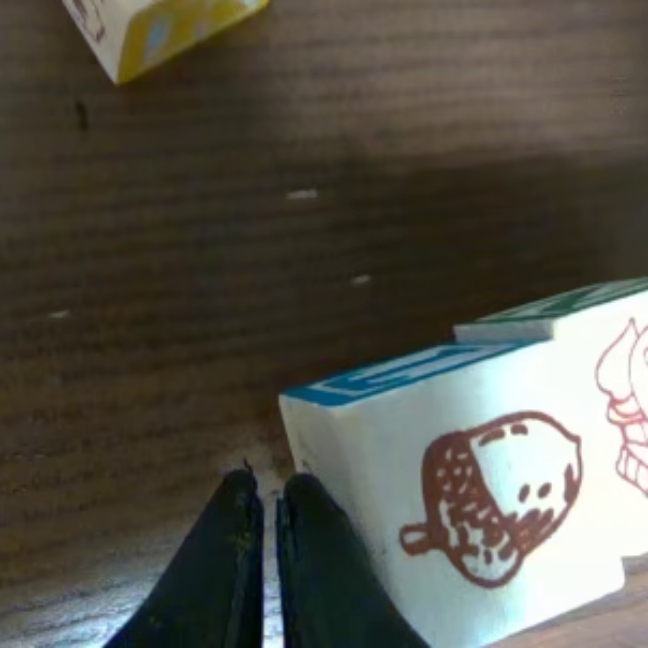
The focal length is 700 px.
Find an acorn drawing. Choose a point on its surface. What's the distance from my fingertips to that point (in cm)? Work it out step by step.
Where the fingertips would meet: at (266, 510), depth ≈ 9.5 cm
Acorn drawing: at (498, 466), depth ≈ 8.2 cm
Forward = object depth - fingertip depth = 8.2 - 9.5 = -1.3 cm
Right of the fingertips ≈ 2.7 cm
Down from the fingertips ≈ -1.0 cm
Distance = √(forward² + right² + down²) = √((-1.3)² + 2.7² + (-1.0)²) = 3.2 cm
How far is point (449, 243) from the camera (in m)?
0.128
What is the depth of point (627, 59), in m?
0.141
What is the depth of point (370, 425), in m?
0.080
